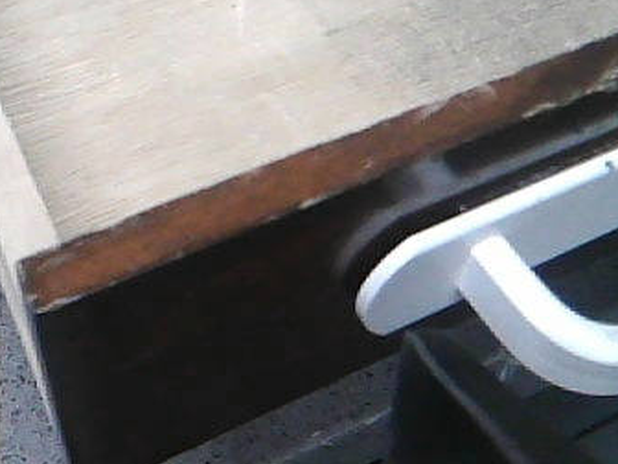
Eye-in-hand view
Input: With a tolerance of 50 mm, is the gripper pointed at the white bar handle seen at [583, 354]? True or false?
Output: false
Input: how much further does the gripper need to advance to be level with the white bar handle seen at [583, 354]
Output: The white bar handle seen at [583, 354] is 27 mm ahead.
